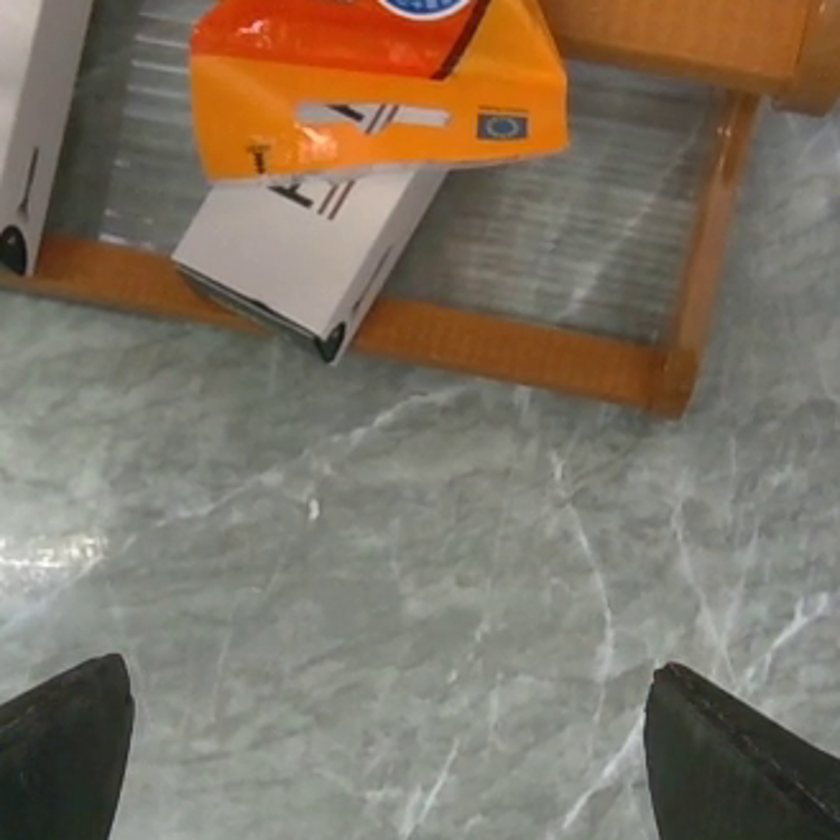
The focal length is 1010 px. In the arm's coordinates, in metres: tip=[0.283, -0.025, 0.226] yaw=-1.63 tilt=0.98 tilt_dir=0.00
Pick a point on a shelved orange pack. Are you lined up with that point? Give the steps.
Shelved orange pack: pixel (374, 70)
Spot straight below the gripper: (460, 671)
Gap right in the image ≈ -0.005 m
Gap up in the image ≈ 0.115 m
Image right, in the arm's axes = (cos(yaw), sin(yaw)) = (cos(-1.63), sin(-1.63)) = (-0.059, -0.998)
Image up, in the arm's axes = (-sin(yaw), cos(yaw)) = (0.998, -0.059)
Move = gap right × image right + gap up × image up = -0.005 × (-0.059, -0.998) + 0.115 × (0.998, -0.059) = (0.115, -0.002) m
New position = tip + move = (0.283, -0.025) + (0.115, -0.002) = (0.398, -0.027) m
Distance to move = √(0.115² + (-0.002)²) = 0.115 m
Lined up (within 0.02 m)? 0.115 ≥ 0.02, so no
